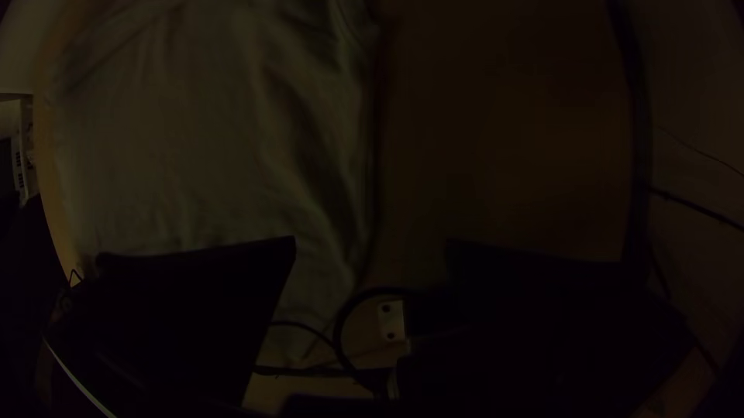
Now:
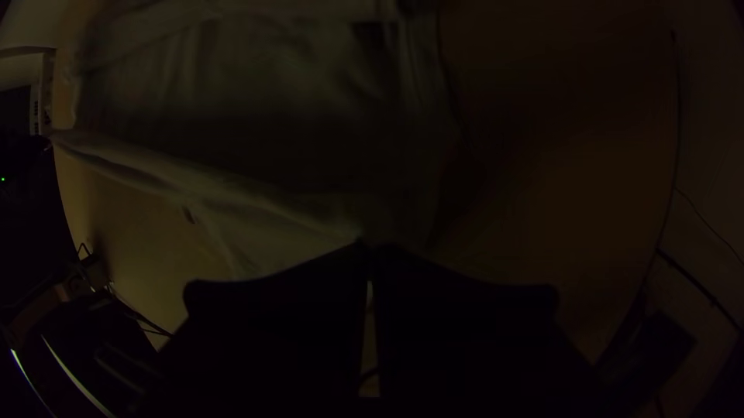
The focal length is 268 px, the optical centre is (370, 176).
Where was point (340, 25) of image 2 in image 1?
out of view
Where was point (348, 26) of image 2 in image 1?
out of view
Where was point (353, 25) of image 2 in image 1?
out of view
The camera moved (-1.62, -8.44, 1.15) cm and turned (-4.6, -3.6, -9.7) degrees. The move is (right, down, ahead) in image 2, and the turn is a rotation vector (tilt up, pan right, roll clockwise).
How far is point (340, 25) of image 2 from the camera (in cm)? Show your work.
Match in image 1: out of view, so can't triangulate
Estimated depth ≈ 13.9 cm
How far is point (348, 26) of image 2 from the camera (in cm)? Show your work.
Match in image 1: out of view, so can't triangulate
Estimated depth ≈ 13.9 cm
